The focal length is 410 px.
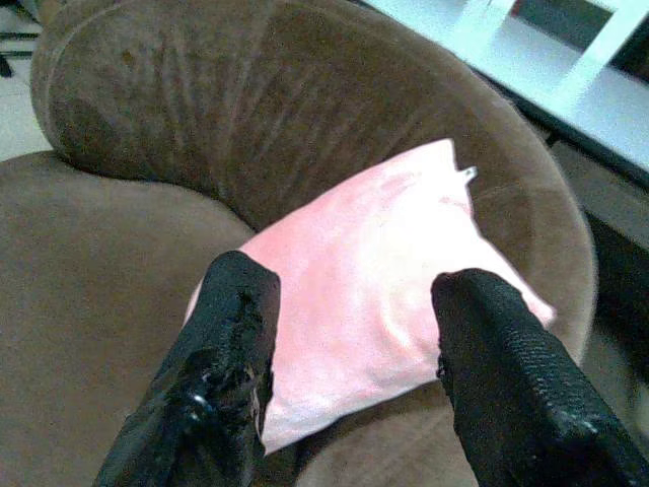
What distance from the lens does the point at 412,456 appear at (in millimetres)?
344

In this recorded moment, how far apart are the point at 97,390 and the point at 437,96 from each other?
54.0 centimetres

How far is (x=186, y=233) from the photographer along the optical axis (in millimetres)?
658

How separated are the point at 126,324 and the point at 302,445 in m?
0.264

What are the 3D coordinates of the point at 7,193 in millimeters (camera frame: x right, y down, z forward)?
(-469, -71, 600)

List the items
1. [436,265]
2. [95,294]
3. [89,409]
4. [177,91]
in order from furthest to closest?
[177,91]
[95,294]
[89,409]
[436,265]

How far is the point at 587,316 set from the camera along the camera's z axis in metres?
0.403

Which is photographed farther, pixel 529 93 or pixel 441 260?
pixel 529 93

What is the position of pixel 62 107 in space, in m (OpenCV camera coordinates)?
(-0.402, -0.204, 0.619)

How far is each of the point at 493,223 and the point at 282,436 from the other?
12.49 inches

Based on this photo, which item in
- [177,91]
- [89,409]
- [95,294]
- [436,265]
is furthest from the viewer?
[177,91]

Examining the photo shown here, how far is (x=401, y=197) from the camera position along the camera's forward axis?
0.381 meters

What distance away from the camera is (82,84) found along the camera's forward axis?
609 millimetres

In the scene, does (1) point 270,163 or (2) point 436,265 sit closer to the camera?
(2) point 436,265

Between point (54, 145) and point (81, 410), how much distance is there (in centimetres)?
44.6

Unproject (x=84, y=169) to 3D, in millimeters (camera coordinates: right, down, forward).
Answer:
(-410, -121, 691)

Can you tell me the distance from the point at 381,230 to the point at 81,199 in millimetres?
517

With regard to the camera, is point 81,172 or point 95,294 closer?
point 95,294

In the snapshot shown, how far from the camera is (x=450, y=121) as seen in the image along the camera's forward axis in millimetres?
525

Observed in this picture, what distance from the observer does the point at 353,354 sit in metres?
0.326

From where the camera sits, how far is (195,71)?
63.8 centimetres

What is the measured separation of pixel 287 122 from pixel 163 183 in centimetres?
27.4

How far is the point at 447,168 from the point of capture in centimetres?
41.9
